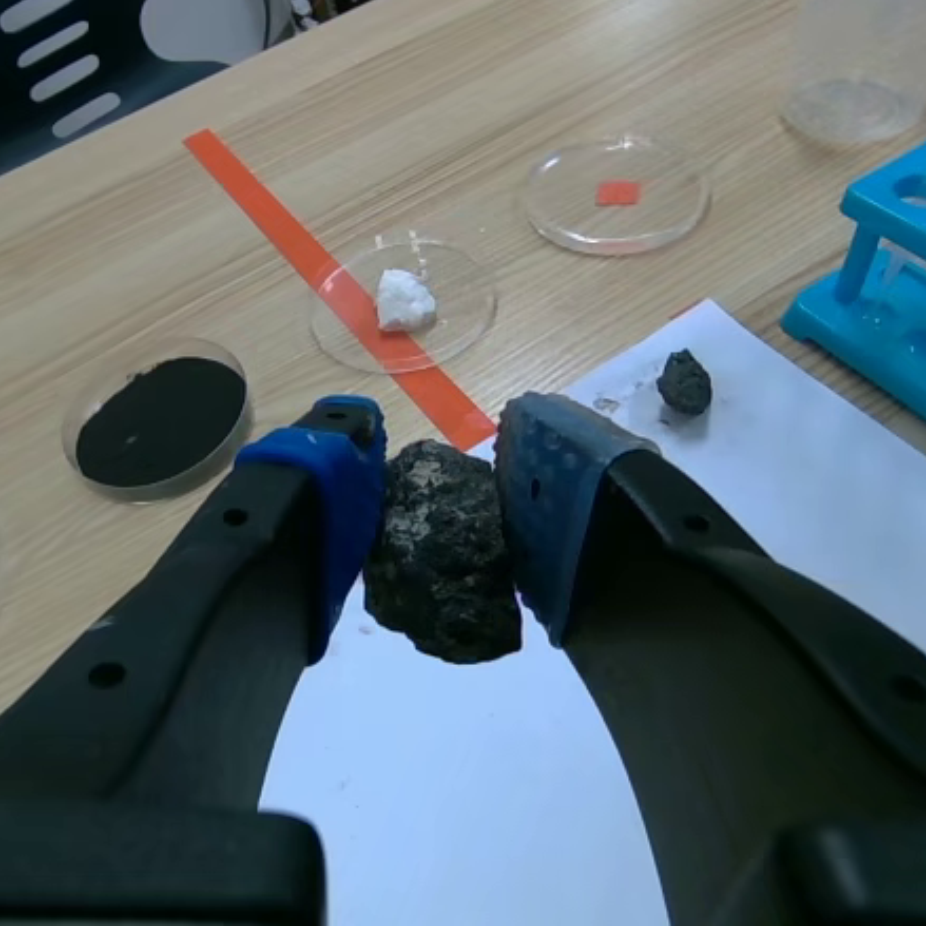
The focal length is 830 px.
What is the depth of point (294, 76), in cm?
56.8
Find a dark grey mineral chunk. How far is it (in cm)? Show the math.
Pixel: (435, 572)
Edges: (442, 446), (442, 659)
Apparent span = 659 − 446 = 213 px
Real span ≈ 3.7 cm
Distance from the camera = focal length × real span / apparent span = 830 × 3.7 / 213 = 14.4 cm
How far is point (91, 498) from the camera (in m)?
0.37
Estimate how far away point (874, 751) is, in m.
0.07
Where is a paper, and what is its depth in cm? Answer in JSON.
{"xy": [465, 789], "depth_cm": 26.6}
